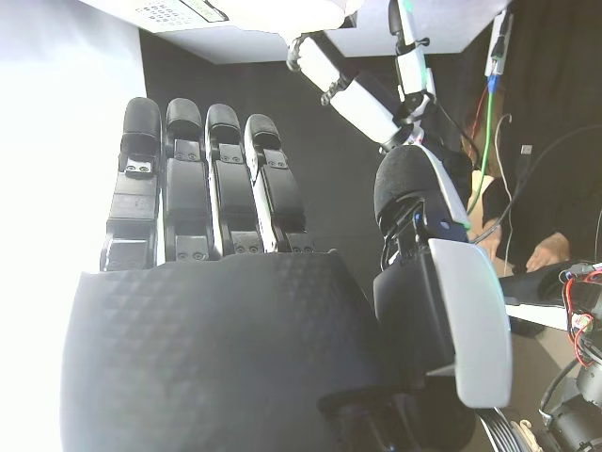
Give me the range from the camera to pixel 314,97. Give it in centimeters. About 79.1 centimetres.
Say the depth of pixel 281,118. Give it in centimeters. About 79.2 centimetres.
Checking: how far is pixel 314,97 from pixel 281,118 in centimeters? About 10.4 centimetres.
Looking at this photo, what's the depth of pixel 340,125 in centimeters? About 81.5 centimetres.
